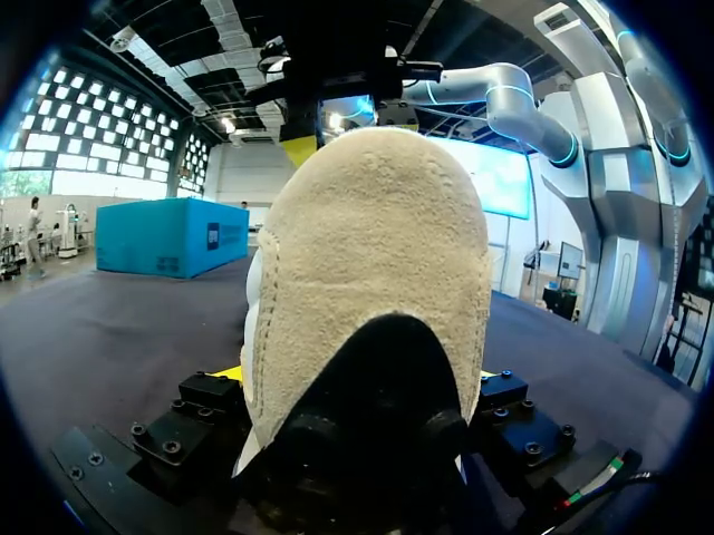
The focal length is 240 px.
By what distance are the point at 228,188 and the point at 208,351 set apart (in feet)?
21.506

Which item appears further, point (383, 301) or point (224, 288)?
point (224, 288)

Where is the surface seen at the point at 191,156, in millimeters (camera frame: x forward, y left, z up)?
(4746, 4501, 3207)

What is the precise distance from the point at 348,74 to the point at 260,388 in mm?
168

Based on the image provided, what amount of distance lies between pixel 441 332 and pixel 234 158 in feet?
22.715

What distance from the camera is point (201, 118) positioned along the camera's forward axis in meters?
4.216

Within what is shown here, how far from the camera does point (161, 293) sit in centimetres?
24.1

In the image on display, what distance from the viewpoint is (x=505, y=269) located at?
291.4 centimetres

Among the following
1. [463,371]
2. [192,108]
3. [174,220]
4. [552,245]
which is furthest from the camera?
[192,108]

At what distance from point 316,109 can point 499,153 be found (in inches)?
87.26

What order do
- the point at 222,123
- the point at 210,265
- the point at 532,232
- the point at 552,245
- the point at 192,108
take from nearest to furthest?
the point at 210,265 → the point at 552,245 → the point at 532,232 → the point at 192,108 → the point at 222,123

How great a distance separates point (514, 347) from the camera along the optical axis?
0.200 metres

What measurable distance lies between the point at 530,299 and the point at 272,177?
6.026 meters

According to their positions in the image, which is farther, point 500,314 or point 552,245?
point 552,245

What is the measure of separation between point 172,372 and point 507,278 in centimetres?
368.0

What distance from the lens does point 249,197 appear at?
5.444 meters

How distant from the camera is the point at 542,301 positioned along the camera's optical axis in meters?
1.852

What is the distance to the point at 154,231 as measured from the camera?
0.971 ft

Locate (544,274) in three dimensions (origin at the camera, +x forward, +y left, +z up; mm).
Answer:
(2155, -2276, -20)

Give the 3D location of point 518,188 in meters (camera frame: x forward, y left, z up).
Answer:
(1.623, -1.441, 0.744)

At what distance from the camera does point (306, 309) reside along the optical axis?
52mm

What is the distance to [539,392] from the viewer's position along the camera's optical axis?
0.390ft

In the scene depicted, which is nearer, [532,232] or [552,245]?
[552,245]
